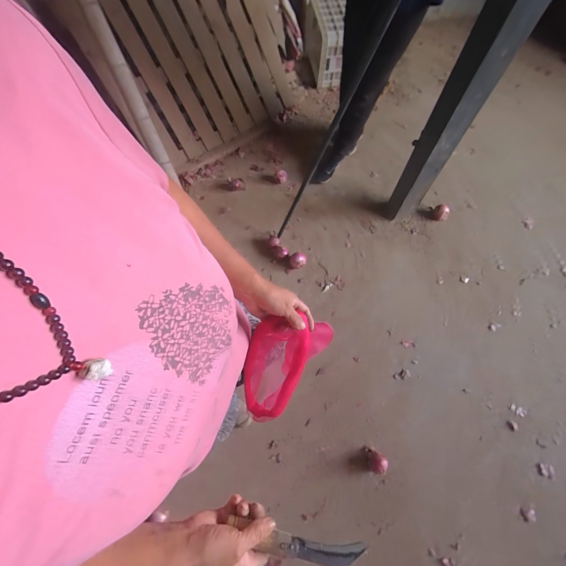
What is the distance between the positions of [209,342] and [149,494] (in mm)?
123

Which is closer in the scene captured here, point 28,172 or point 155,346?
point 28,172

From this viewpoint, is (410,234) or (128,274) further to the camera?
(410,234)

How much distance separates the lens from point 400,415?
1233 millimetres

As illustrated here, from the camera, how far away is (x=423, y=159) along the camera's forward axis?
1.302 metres

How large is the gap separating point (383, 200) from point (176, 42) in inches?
56.22

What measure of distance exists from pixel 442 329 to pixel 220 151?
5.486ft

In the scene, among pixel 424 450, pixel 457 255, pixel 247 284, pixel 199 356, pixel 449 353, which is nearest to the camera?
pixel 199 356

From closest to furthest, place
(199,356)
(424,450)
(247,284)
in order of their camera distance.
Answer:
(199,356) < (247,284) < (424,450)

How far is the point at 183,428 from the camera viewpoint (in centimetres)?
24.0

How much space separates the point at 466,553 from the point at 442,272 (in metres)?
1.181

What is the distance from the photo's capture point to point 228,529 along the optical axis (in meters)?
0.350

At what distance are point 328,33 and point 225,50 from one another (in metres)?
0.682

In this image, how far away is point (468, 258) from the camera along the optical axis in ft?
4.940

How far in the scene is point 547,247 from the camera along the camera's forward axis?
4.872 feet

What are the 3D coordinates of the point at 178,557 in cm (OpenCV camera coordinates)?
(-12.0, 31.7, 32.0)

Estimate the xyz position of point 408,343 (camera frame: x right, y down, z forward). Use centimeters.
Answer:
(61.8, 29.7, 135.9)

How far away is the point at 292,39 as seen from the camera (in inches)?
70.34

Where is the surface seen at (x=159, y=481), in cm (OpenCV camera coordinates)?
(-9.9, 15.9, 22.2)

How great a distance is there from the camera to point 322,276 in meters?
1.503

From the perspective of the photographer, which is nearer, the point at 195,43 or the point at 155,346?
the point at 155,346

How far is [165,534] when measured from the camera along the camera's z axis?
336mm

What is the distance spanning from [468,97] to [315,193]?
0.883 metres
